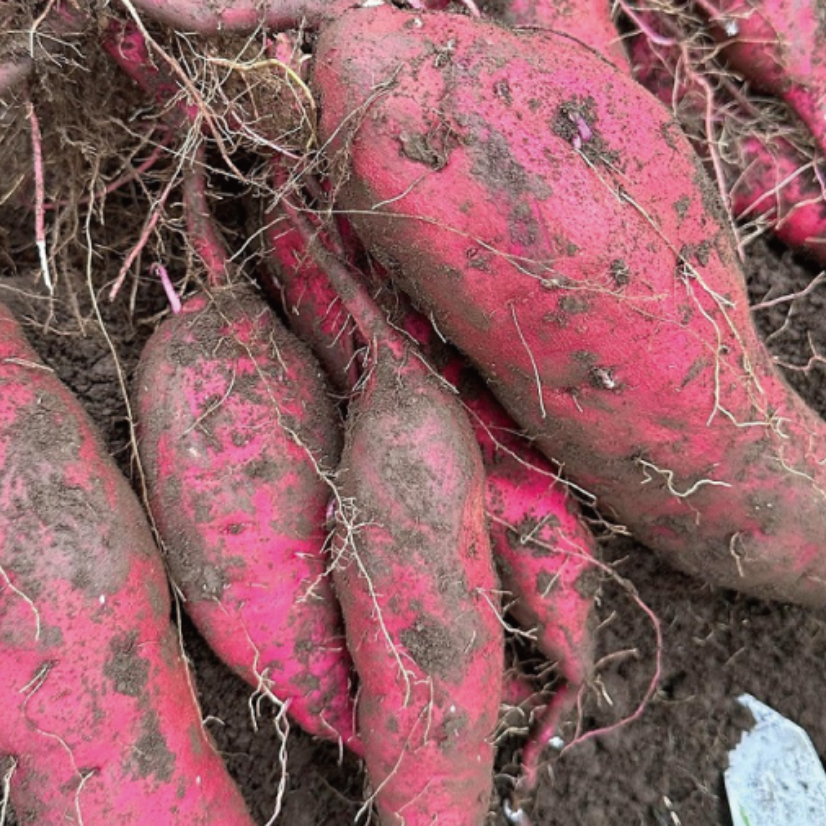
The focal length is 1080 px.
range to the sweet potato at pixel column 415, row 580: 291 mm
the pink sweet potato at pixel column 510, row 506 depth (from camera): 330 mm
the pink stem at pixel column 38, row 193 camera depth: 309 mm
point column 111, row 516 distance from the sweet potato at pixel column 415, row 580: 84 mm
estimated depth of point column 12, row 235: 350 mm
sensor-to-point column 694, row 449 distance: 309 mm
